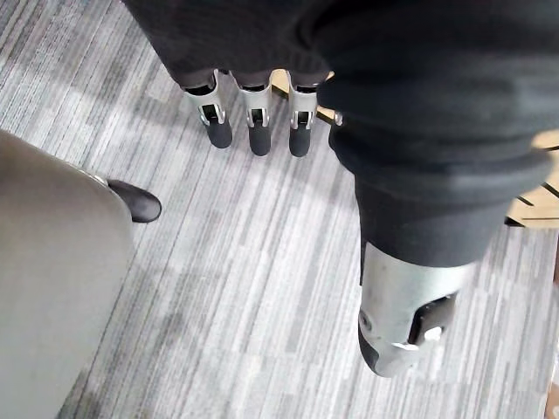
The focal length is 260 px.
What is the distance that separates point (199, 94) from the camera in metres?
0.126

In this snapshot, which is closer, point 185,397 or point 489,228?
point 489,228

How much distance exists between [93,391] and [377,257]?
69.0 centimetres

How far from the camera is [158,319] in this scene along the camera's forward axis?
55.8 cm

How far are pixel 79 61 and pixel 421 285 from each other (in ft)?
2.269

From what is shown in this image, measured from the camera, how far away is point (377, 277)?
0.076 metres

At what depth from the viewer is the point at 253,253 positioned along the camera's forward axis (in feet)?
2.042

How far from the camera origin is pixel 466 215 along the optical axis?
0.193 feet

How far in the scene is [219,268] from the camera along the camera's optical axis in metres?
0.598

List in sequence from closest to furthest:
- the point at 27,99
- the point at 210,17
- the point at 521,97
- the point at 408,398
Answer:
the point at 521,97
the point at 210,17
the point at 27,99
the point at 408,398

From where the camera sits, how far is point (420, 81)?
0.151 ft

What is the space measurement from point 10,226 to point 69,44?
621 millimetres

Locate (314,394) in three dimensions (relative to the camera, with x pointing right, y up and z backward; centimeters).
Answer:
(7.0, -46.6, -69.0)

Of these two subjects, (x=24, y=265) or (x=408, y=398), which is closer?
(x=24, y=265)

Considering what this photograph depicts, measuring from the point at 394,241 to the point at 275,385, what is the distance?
719 mm

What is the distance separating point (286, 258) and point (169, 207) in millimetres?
293

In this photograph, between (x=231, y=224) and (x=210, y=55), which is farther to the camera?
(x=231, y=224)

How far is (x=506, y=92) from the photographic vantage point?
0.044 meters

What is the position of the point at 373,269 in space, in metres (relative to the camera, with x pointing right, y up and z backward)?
(0.025, -0.015, -0.077)

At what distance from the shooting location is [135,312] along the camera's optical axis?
544 mm

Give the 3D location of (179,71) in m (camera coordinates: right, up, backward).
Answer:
(-0.040, 0.055, -0.099)

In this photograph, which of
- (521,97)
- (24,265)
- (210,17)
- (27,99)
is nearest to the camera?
(521,97)

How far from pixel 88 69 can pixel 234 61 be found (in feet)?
1.993
